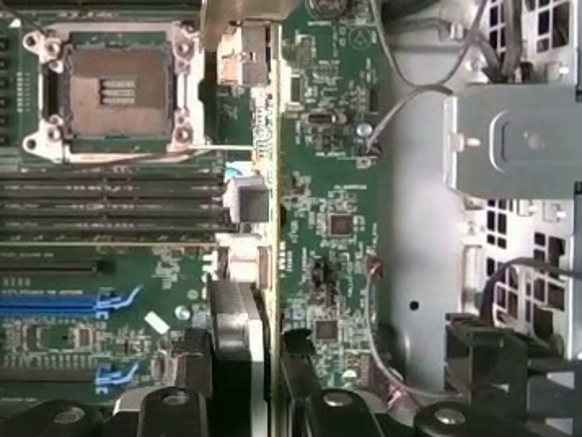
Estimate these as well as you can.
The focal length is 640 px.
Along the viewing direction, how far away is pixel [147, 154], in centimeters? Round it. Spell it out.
thirty-four centimetres
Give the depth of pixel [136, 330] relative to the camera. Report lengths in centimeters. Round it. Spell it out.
thirty-five centimetres
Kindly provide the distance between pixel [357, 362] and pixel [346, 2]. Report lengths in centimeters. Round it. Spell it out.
twenty centimetres
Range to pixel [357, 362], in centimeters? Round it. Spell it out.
thirty-seven centimetres
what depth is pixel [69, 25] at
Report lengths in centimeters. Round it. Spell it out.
thirty-three centimetres
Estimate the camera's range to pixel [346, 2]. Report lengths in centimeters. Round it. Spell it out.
thirty-five centimetres
